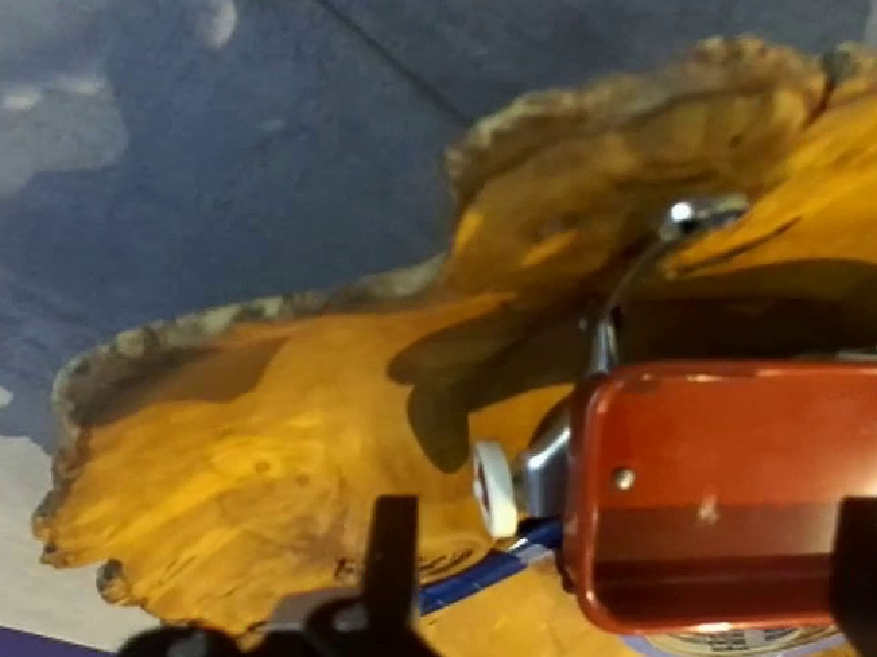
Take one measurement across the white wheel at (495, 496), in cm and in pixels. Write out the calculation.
Actual size ~ 2.0 cm
Endpoints: (486, 441), (502, 539)
Size in the image = sqrt((502 - 486)**2 + (539 - 441)**2) = 99 px
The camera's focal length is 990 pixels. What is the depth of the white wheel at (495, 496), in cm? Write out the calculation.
Depth = focal length * actual size / size in the image = 990 * 2.0 / 99 = 20.0 cm
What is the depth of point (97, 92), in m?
0.16
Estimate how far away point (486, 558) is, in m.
0.23
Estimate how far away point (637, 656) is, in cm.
32.1
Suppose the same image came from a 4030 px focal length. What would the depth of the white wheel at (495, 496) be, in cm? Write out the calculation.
Depth = focal length * actual size / size in the image = 4030 * 2.0 / 99 = 81.4 cm
